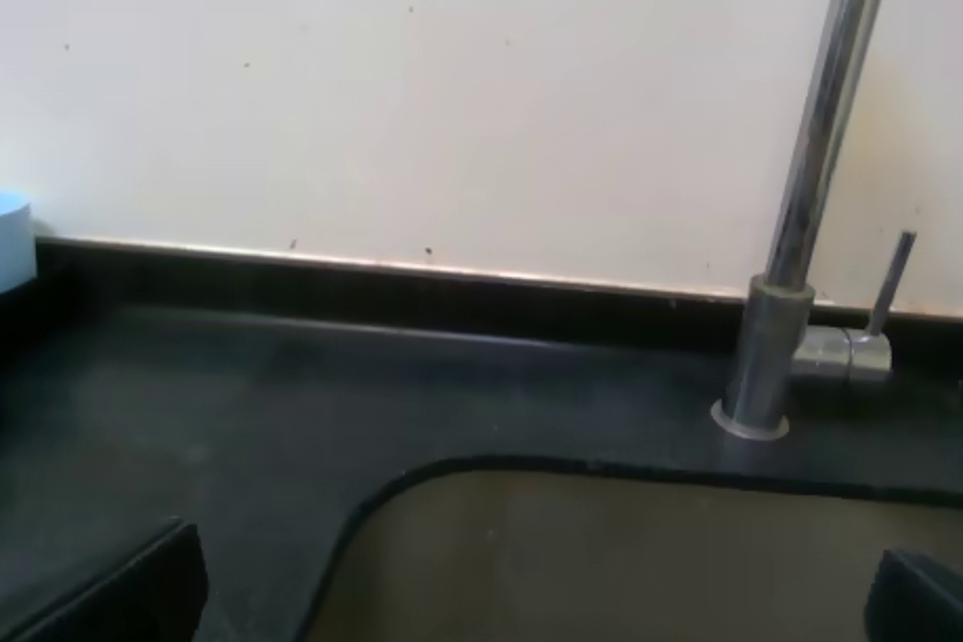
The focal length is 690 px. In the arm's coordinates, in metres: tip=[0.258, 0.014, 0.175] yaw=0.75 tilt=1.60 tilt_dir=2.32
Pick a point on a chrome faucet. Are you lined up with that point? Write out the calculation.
Chrome faucet: pixel (783, 347)
Where the gripper would land if lowered vertically: below the picture
Error right in the picture ≈ 0.142 m
Error up in the picture ≈ 0.278 m
Picture right, in the arm's axes = (cos(yaw), sin(yaw)) = (cos(0.75), sin(0.75)) = (0.732, 0.682)
Picture up, in the arm's axes = (-sin(yaw), cos(yaw)) = (-0.682, 0.732)
Move = error right × picture right + error up × picture up = 0.142 × (0.732, 0.682) + 0.278 × (-0.682, 0.732) = (-0.086, 0.300) m
Target = tip + move = (0.258, 0.014) + (-0.086, 0.300) = (0.172, 0.314) m
Length of the move = √((-0.086)² + 0.300²) = 0.312 m
Lined up (within 0.02 m)? 0.312 ≥ 0.02, so no
